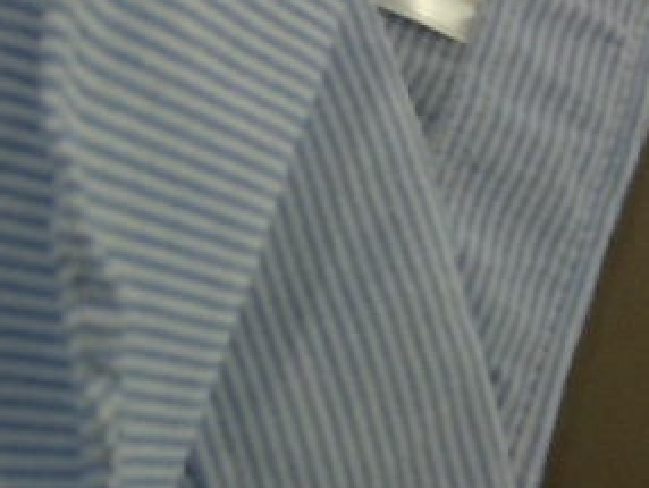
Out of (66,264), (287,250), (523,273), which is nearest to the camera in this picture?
(66,264)

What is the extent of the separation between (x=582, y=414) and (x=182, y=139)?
0.284 feet

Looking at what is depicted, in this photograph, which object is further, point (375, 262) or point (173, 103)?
point (375, 262)

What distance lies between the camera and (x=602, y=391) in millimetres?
182

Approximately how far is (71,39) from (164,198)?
0.024 metres

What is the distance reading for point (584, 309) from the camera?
17.7 cm

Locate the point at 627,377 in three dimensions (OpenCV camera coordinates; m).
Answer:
(0.050, 0.022, 0.183)

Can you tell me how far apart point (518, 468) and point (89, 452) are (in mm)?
71

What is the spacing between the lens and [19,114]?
0.124 meters

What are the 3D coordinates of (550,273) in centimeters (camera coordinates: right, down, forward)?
(3.6, 0.5, 17.5)

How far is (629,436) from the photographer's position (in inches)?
7.23

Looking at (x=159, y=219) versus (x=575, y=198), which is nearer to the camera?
(x=159, y=219)

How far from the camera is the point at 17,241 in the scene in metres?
0.126

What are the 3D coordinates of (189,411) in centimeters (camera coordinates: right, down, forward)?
(-1.8, 2.3, 14.3)

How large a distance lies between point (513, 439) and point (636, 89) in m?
0.062

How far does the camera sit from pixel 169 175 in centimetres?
13.4

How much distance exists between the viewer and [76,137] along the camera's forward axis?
0.125m

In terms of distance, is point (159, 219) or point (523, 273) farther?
point (523, 273)

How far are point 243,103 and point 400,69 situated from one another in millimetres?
37

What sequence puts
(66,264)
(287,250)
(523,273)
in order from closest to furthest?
(66,264) → (287,250) → (523,273)

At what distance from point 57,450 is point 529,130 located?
0.295 ft

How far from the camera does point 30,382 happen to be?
0.129 metres

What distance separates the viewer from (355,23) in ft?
0.512
